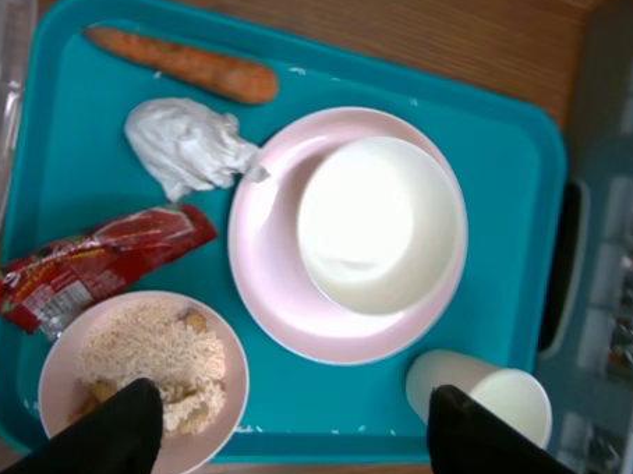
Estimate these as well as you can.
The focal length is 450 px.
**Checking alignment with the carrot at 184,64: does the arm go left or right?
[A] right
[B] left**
B

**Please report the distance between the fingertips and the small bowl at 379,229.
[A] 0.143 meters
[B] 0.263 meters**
B

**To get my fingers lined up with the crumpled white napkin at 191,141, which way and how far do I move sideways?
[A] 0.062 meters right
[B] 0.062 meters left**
B

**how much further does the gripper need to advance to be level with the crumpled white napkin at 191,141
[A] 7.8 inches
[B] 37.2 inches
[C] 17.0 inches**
A

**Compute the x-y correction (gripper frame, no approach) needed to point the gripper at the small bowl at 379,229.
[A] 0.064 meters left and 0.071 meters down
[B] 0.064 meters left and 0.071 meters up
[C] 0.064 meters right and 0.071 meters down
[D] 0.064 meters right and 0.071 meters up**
C

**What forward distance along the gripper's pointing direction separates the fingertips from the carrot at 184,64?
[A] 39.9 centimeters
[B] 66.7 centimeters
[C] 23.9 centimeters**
C

